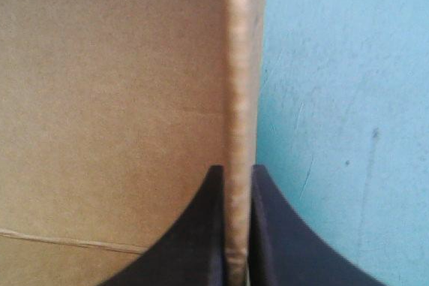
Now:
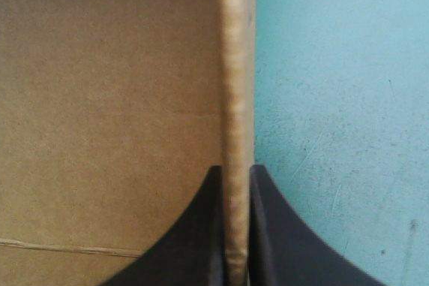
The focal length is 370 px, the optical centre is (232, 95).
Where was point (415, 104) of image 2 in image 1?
[375, 12]
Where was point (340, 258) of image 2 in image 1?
on the gripper
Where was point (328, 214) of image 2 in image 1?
[292, 132]
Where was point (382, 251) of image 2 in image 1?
[347, 162]
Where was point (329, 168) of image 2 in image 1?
[291, 87]
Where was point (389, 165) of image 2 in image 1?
[351, 77]
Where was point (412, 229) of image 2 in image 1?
[374, 138]
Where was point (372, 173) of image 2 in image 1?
[334, 87]
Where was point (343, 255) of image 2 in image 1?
[308, 170]
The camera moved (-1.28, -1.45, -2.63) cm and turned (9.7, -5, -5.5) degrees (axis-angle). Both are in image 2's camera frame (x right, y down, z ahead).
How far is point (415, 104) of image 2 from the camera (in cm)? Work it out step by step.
Same point in image 1: (375, 12)
Lens distortion: small
With the camera's turn undone = (375, 12) rotated by (-9.7, 5, 5.5) degrees = (415, 90)
Shift in y = 90 − 104 = -14 px
Pixels from centre = 90 − 95 = -5 px
Depth = (focal length × move down − pixels from centre × move ahead) ÷ shift = (370 × (-1.45) − (-5) × (-2.63)) ÷ (-14) = (-536.5 − 13.15) ÷ (-14) = -549.65 ÷ (-14) = 39.3 cm
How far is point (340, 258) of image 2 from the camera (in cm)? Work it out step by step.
Same point in image 1: it moves with the camera, so can't triangulate
Depth ≈ 7.1 cm
